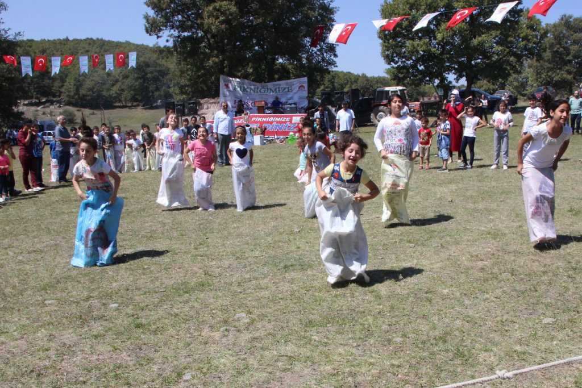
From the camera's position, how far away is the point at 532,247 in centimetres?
743

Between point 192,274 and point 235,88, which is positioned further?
point 235,88

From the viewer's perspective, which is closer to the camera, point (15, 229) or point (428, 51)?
point (15, 229)

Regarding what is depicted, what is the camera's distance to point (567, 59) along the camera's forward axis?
67875mm

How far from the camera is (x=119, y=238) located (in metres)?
9.86

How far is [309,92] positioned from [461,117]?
3654 centimetres

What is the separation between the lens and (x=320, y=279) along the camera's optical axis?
264 inches

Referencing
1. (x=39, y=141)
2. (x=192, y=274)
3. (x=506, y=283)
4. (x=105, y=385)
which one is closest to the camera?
(x=105, y=385)

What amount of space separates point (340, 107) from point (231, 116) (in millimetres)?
13037

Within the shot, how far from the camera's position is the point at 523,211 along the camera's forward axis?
980 cm

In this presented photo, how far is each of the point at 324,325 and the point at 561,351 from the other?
1.91 m

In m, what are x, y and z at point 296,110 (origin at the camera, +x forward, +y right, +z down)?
(32.28, 0.32, -4.46)

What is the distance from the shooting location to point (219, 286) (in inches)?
266

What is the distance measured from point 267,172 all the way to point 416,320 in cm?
1247

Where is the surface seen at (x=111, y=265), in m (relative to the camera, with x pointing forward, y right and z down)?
(7.98, -2.38, 0.95)

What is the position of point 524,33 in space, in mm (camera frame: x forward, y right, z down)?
(42094, 16258, -11169)

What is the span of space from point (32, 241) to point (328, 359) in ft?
23.3

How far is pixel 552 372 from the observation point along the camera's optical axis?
13.7 feet

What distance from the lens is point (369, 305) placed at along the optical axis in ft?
18.9

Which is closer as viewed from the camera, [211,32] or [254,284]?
[254,284]

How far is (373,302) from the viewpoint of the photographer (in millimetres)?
5840

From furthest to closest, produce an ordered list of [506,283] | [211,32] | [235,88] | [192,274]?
[211,32] > [235,88] > [192,274] > [506,283]

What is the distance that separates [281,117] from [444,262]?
21.2 m
